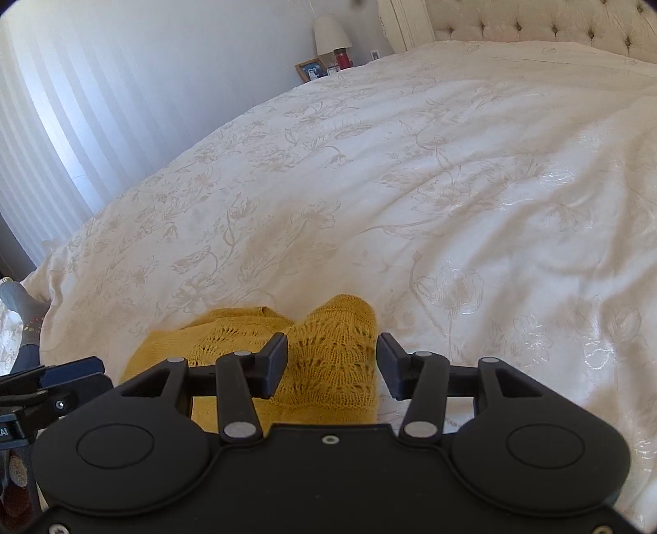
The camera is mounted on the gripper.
Can you tell how far the white floral-embroidered bed cover near (370, 185) is from the camera, in cm? Return JSON. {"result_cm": 36.0}
Can you measure point (470, 47) to point (393, 318), in cm? Return JSON. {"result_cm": 99.4}
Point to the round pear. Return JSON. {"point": null}
